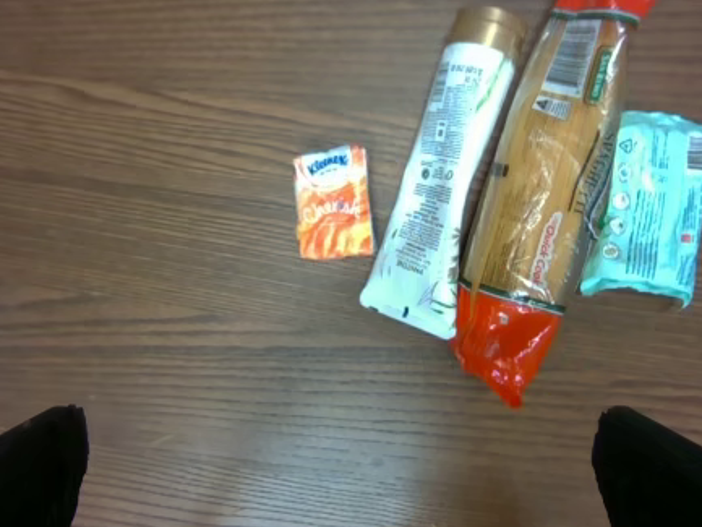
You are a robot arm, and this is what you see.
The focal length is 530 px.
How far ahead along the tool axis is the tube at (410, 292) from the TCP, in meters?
0.236
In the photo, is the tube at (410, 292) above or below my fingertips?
above
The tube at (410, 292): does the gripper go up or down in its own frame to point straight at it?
down
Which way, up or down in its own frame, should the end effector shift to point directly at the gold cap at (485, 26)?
up
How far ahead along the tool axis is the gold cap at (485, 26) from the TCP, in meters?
0.282
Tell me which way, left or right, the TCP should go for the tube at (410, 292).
right
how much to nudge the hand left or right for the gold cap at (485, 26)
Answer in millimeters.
right: 89
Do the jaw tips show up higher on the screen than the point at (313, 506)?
yes
